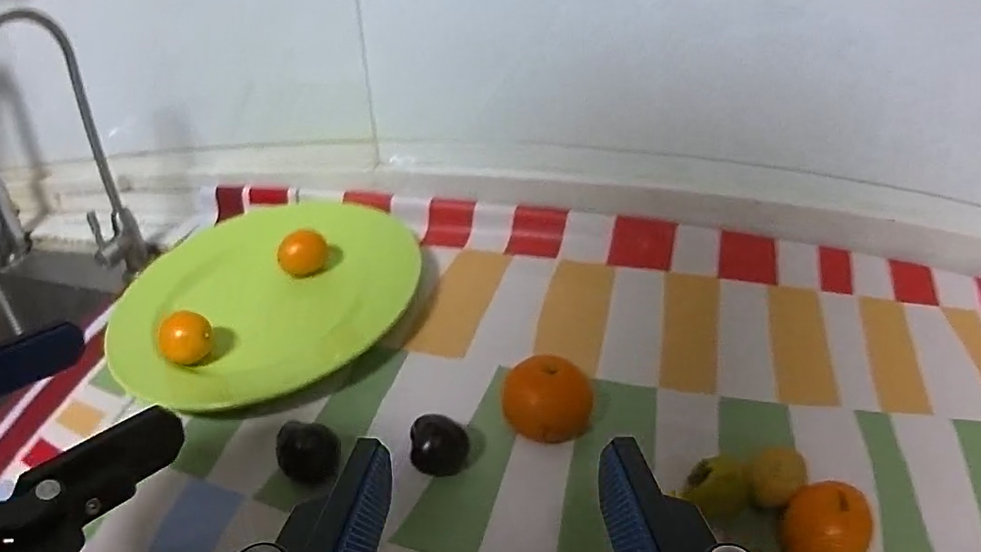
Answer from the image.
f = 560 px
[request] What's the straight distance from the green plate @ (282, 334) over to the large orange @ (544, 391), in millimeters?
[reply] 170 mm.
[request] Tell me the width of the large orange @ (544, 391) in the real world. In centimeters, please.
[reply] 4.1 cm.
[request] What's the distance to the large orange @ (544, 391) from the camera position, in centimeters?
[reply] 24.2 cm.
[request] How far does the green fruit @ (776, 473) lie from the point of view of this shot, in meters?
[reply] 0.204 m.
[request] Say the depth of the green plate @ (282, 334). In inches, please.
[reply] 12.6 in.
